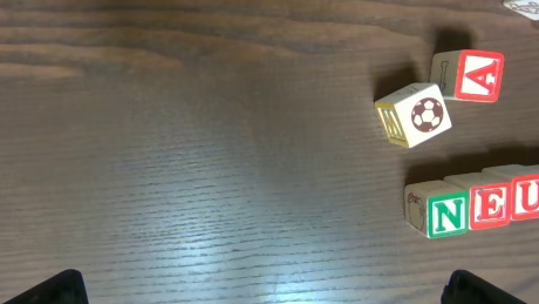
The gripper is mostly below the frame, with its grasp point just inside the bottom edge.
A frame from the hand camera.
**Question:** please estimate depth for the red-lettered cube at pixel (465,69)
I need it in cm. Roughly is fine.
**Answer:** ~23cm

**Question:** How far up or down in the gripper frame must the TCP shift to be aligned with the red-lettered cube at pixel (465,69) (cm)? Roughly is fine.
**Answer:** Up 2cm

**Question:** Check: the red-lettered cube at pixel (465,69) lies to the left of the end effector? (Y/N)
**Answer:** N

